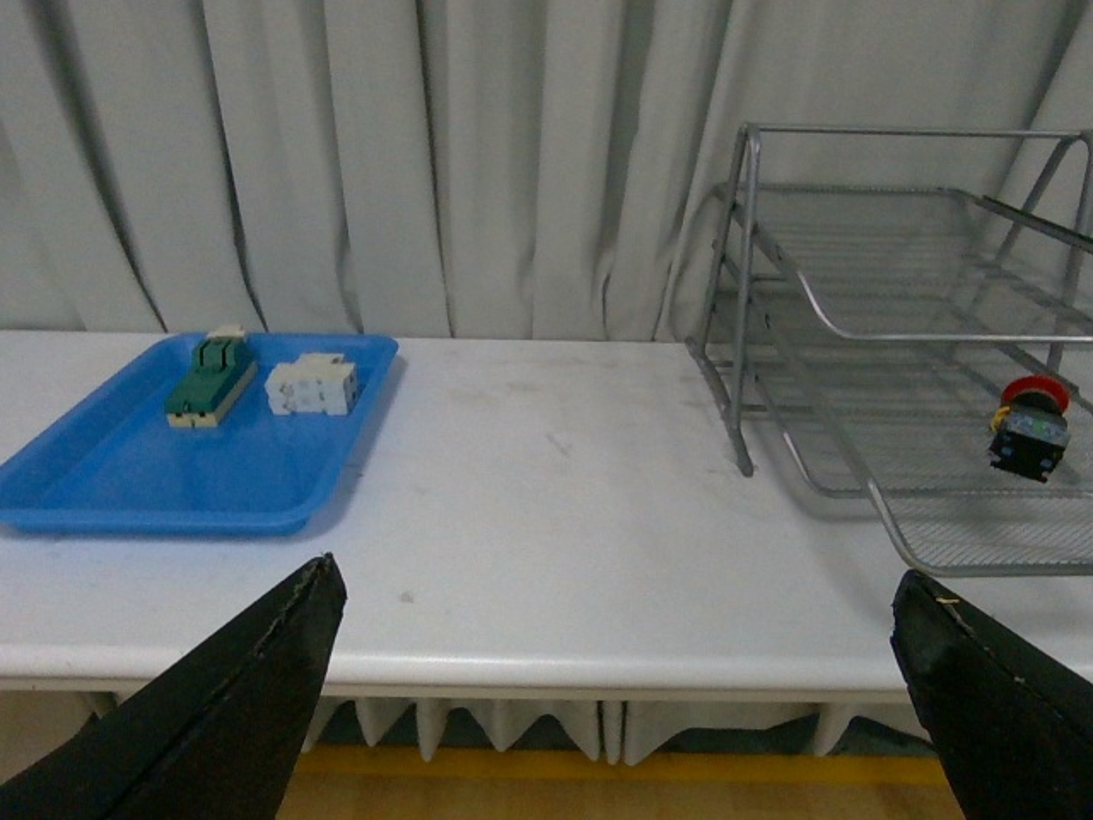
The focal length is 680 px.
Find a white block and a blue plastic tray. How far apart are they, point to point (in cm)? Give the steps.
White block: pixel (311, 383), depth ~ 64.5 cm
Blue plastic tray: pixel (152, 463), depth ~ 58.8 cm
Difference across the image ~ 14.0 cm
Depth difference = 64.5 - 58.8 = 5.7 cm
Straight-line distance = sqrt(difference across the image**2 + depth difference**2) = sqrt(14.0**2 + 5.7**2) = 15.1 cm
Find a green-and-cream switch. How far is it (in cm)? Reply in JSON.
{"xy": [212, 376], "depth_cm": 66.2}
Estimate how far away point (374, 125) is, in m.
0.66
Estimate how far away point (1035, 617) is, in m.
0.45
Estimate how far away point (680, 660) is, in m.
0.41
